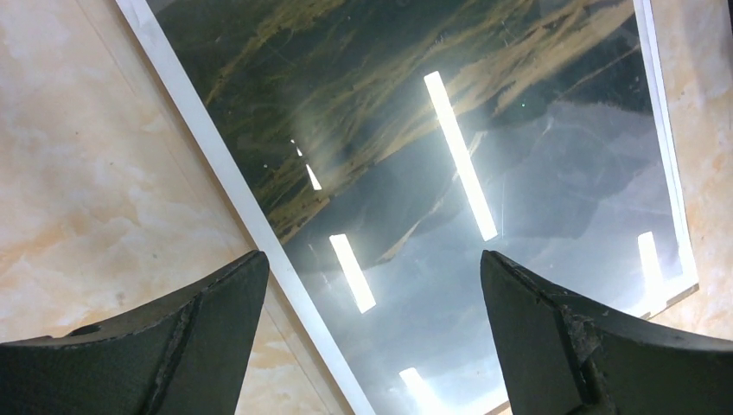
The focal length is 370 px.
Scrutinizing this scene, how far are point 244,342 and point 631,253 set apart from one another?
29.9 cm

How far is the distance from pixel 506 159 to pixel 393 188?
0.259 feet

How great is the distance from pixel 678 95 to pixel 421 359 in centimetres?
27.2

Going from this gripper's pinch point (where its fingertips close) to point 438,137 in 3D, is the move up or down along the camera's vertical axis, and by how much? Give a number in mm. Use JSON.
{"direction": "up", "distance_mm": 62}

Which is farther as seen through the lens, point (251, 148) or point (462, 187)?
point (462, 187)

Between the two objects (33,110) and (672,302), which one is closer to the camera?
(33,110)

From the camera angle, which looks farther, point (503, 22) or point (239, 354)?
point (503, 22)

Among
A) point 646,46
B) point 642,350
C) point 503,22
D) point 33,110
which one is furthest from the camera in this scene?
point 646,46

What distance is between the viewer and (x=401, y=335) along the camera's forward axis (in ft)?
0.837

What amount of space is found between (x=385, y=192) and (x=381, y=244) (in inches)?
1.31

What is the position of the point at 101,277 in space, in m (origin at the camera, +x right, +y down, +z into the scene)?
(-0.149, 0.038, 0.203)

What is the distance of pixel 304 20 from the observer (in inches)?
7.80

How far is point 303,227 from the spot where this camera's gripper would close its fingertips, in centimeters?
8.4

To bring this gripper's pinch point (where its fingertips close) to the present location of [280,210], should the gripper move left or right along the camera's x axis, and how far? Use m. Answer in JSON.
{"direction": "left", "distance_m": 0.053}

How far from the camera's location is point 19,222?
188mm

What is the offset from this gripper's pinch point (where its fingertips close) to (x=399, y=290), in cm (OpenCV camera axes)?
(1.8, 3.5, 9.8)

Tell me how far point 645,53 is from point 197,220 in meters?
0.314

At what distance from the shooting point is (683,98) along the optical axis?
0.905ft

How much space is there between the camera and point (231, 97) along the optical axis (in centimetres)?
19.8

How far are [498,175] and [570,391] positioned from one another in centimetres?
18.4

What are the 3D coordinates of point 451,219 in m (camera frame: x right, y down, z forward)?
(0.052, 0.008, 0.245)

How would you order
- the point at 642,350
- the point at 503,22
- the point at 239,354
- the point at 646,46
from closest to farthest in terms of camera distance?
the point at 642,350 < the point at 239,354 < the point at 503,22 < the point at 646,46

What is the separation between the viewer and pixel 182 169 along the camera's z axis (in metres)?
0.201

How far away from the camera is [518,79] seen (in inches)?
9.28

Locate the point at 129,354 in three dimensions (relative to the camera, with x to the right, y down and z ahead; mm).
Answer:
(-42, 25, 63)

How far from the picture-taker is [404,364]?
0.855 feet

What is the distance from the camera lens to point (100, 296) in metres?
0.205
